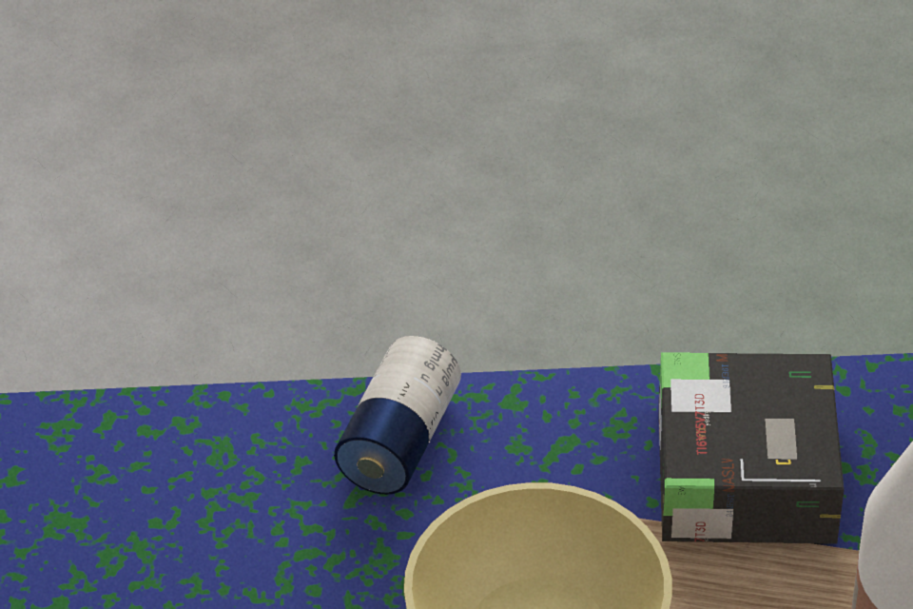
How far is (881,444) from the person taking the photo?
1053 millimetres

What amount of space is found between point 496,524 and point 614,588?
5.3cm

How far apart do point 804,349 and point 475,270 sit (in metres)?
0.309

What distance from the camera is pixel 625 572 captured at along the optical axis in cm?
98.8

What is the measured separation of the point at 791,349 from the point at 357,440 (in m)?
1.267

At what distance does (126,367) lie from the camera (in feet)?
7.366

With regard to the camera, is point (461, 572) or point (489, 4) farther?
point (489, 4)

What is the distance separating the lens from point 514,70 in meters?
2.527

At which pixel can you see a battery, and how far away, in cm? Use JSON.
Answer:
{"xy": [398, 415], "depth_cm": 102.8}

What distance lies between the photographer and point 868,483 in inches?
40.88

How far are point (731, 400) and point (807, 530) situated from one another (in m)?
0.061

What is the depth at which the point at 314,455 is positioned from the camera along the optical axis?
1.056 m

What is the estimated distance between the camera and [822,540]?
101.3 cm

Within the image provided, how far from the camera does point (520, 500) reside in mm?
998

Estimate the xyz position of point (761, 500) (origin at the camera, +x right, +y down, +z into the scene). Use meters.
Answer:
(0.120, 0.077, 0.997)

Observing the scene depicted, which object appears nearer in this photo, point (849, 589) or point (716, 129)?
point (849, 589)

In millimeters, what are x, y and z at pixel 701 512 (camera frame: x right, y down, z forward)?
(97, 82, 1004)

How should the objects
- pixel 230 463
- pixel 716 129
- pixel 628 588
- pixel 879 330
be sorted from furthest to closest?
1. pixel 716 129
2. pixel 879 330
3. pixel 230 463
4. pixel 628 588
